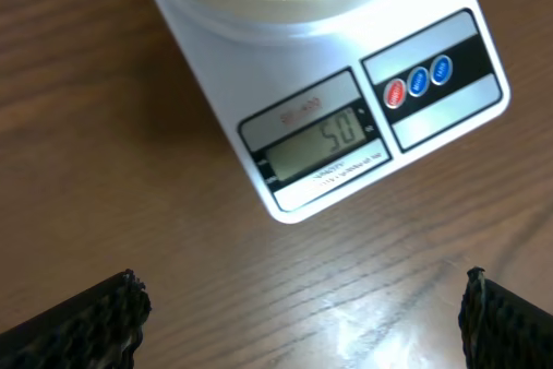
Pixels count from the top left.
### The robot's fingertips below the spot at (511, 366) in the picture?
No.

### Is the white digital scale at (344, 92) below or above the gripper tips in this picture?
In the picture, the white digital scale at (344, 92) is above the gripper tips.

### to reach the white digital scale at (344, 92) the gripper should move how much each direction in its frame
I'd say 2.1 cm right, 2.8 cm up and 11.5 cm forward.

